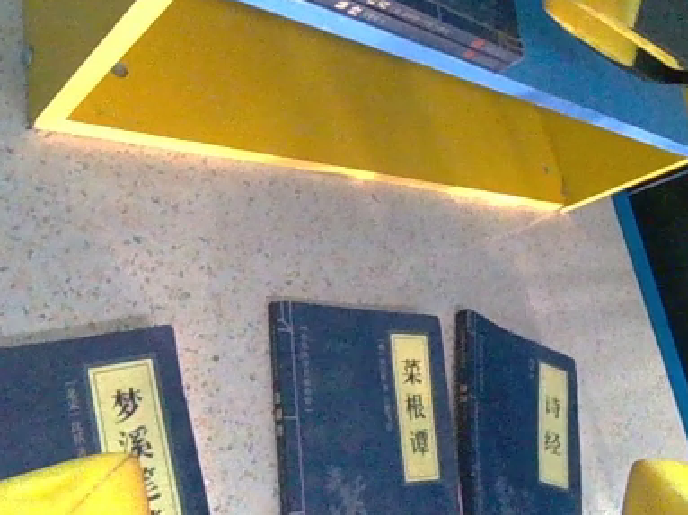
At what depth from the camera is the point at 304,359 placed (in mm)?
402

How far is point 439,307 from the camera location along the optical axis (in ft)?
1.676

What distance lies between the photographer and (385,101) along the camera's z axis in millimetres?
523

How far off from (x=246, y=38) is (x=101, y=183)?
14.6 cm

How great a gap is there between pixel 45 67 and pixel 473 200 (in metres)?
0.356

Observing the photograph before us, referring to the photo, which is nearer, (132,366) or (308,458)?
(132,366)

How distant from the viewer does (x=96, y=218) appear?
35.3cm

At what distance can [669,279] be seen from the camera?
80.0 centimetres

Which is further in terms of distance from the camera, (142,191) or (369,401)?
(369,401)

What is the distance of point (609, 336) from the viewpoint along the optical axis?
0.673 meters

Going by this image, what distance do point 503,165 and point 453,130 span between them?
6.7 cm

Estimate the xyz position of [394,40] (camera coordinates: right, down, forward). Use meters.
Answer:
(0.024, -0.101, 0.322)

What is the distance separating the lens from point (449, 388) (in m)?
0.489

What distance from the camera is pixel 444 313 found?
1.685ft

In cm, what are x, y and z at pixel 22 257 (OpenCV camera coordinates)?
(-14.6, 0.0, 32.4)

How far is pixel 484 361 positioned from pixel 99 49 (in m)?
0.338

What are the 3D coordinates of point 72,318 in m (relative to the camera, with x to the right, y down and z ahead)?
(-0.126, 0.028, 0.331)

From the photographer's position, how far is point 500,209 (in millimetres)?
606

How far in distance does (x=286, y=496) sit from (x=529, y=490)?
0.206 metres

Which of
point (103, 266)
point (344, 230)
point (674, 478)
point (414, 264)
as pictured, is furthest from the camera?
point (414, 264)

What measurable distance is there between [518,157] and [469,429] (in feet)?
0.900

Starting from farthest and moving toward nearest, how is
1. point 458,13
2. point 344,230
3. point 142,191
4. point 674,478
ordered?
point 344,230, point 142,191, point 458,13, point 674,478

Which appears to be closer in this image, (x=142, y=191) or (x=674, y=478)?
(x=674, y=478)
